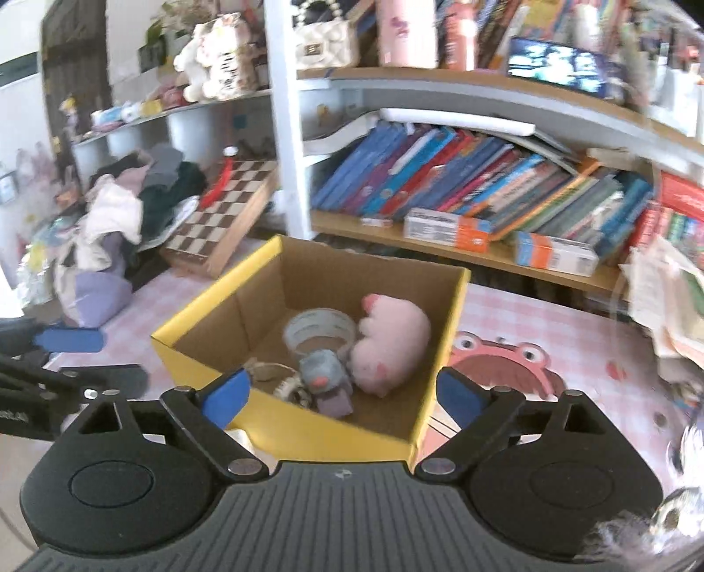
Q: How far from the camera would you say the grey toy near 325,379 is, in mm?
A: About 303 millimetres.
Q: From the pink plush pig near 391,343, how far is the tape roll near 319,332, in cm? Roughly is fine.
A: About 12 centimetres.
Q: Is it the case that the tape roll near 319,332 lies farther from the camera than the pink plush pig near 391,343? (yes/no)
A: Yes.
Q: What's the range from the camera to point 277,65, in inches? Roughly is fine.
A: About 18 inches.
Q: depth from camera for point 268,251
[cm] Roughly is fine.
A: About 40 centimetres.
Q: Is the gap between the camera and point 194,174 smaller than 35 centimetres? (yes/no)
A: No.
